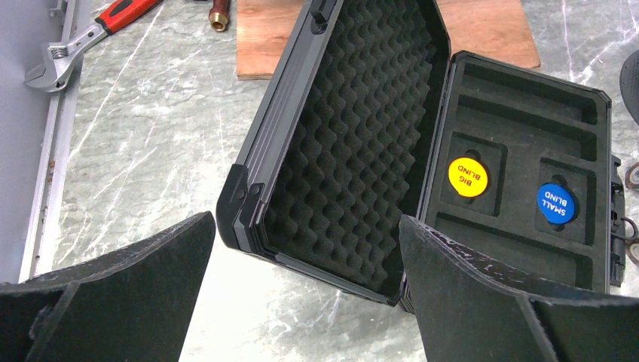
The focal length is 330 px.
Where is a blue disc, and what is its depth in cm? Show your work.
Position in the image: (555, 203)
Endpoints: (543, 186), (569, 221)
Apparent span = sqrt((569 - 543)^2 + (221 - 186)^2) = 44 px
True span: about 4.8 cm
Depth = focal length * true span / apparent span = 330 * 4.8 / 44 = 36.0 cm
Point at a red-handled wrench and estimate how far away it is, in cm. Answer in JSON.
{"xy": [47, 77], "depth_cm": 42.3}
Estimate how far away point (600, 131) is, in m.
0.39
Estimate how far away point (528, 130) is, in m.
0.41
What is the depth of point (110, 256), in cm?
9.2
